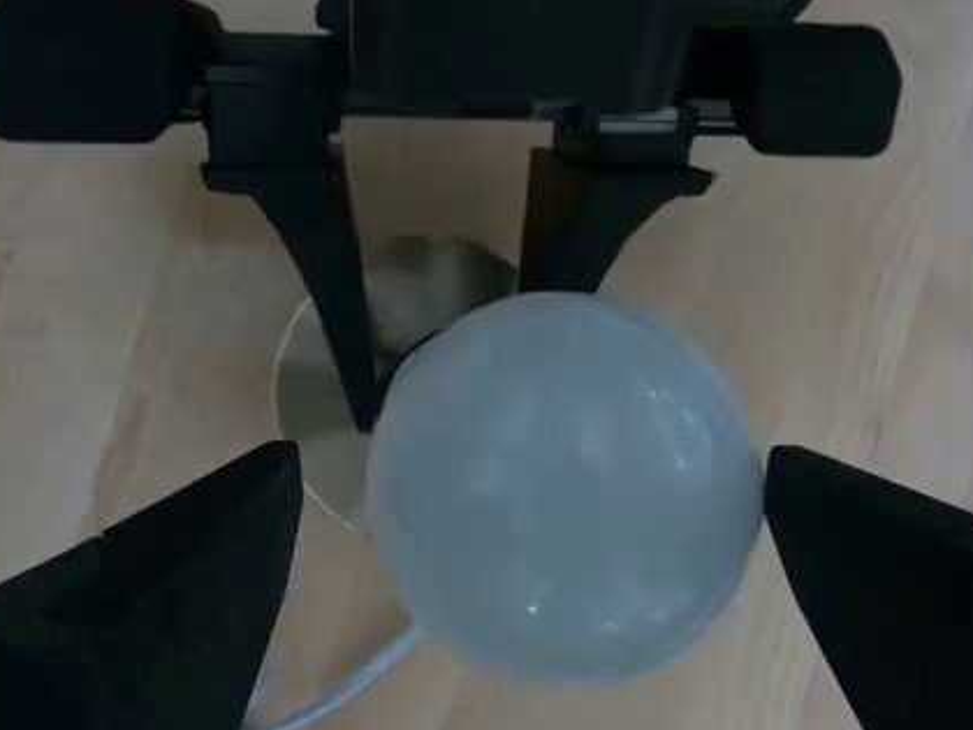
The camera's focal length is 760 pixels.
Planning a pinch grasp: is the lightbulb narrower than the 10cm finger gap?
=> Yes
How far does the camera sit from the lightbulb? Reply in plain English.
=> Roughly 10.4cm from the viewpoint.
